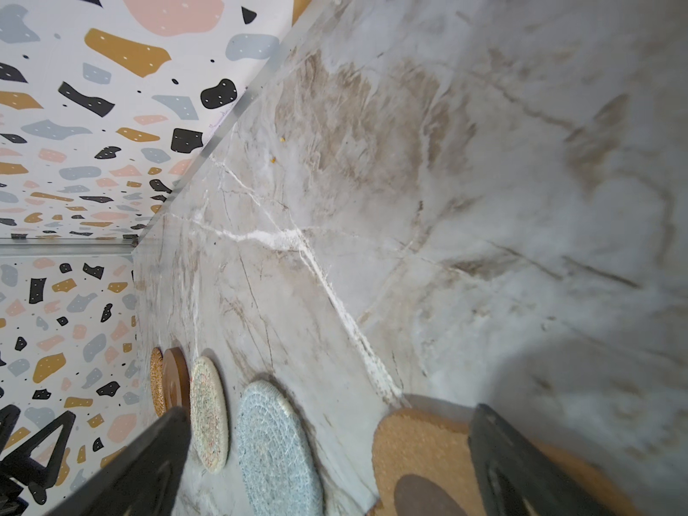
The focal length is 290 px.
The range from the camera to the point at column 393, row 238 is 13.0 cm.
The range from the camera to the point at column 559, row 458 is 8.9 cm.
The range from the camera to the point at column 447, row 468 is 10.8 cm.
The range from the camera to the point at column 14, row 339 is 58.1 cm.
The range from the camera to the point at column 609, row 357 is 8.1 cm.
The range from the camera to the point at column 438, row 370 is 11.6 cm.
